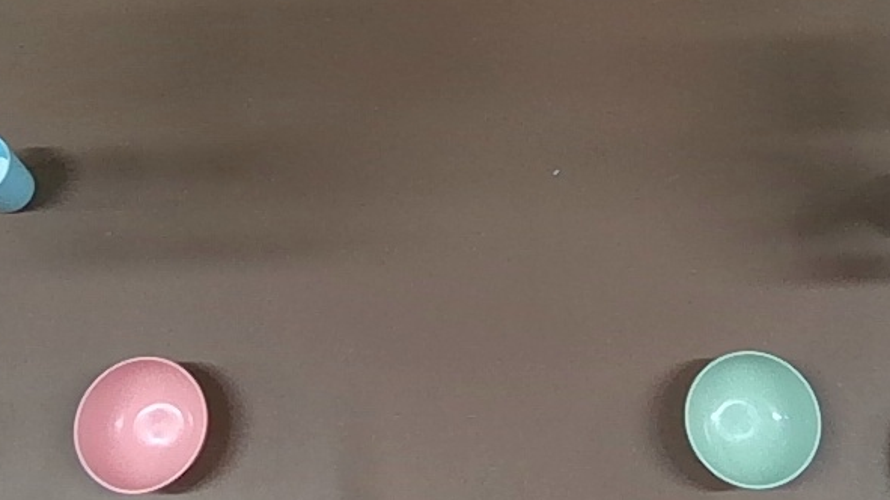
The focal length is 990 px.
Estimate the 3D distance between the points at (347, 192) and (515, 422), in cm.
31.9
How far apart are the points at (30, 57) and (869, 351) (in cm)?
101.6
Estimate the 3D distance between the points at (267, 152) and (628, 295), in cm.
44.2
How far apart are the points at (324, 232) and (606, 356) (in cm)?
33.9
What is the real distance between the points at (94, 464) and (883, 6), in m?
1.019
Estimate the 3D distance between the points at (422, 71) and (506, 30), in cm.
11.3
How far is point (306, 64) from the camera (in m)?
1.184
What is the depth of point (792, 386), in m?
1.003
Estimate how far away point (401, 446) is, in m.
1.027
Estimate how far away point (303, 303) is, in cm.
108.3
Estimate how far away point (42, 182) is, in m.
1.140
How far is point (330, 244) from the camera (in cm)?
110.7
